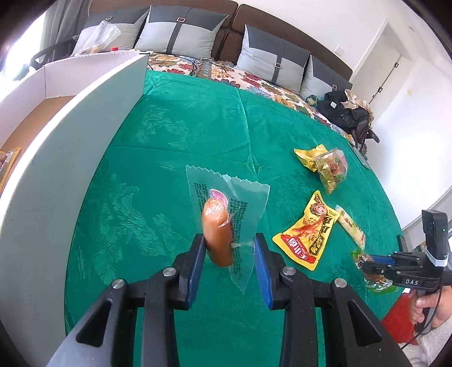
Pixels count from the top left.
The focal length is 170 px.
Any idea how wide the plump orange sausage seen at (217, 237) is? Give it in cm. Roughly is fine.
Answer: 2 centimetres
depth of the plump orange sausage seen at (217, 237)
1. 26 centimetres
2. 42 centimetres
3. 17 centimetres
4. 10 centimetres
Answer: 4.
